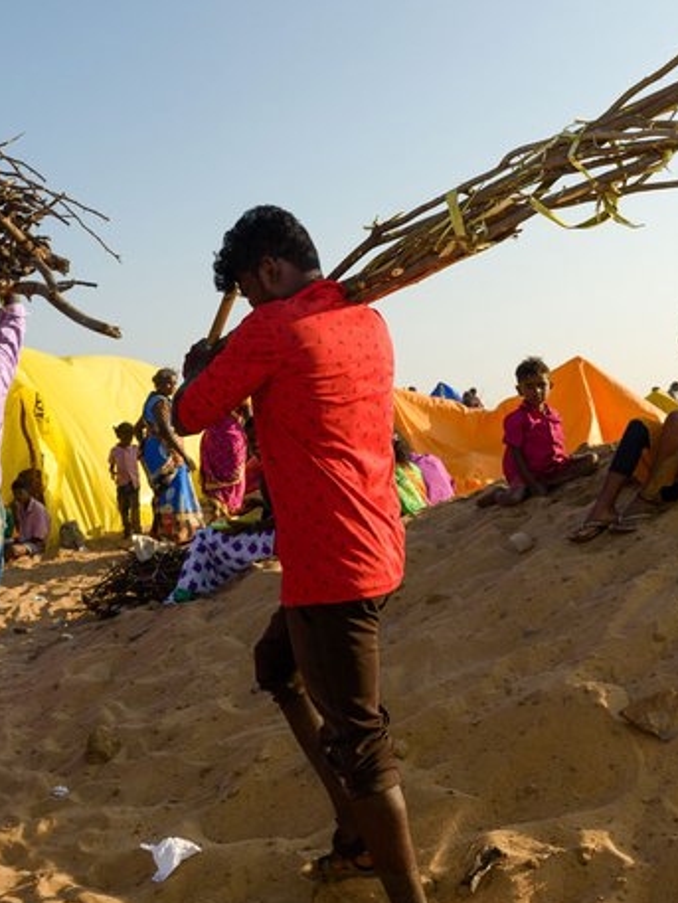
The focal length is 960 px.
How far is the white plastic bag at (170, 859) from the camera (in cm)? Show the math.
Opposite edges: (152, 864), (201, 846)
Actual size: about 16.8 cm
Apparent size = sqrt((201 - 152)^2 + (864 - 846)^2) = 52 px
Distance from the camera = focal length * actual size / apparent size = 960 * 16.8 / 52 = 310.2 cm
